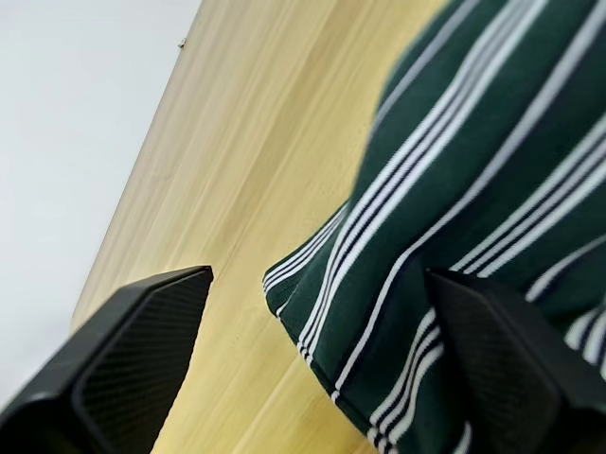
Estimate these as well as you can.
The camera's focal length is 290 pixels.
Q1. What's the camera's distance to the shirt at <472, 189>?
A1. The shirt at <472, 189> sits 8.8 cm from the camera.

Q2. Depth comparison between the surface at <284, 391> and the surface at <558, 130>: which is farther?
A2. Measured from the camera, the farther of the surface at <284, 391> and the surface at <558, 130> is the surface at <284, 391>.

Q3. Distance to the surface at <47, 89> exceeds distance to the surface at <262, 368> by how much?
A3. In this image, the surface at <47, 89> is behind the surface at <262, 368> by roughly 31.5 cm.

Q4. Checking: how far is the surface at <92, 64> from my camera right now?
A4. Measured from the camera, the surface at <92, 64> is 47.1 cm away.

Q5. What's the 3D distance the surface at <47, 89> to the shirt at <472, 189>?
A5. The distance of the surface at <47, 89> from the shirt at <472, 189> is about 64.2 cm.

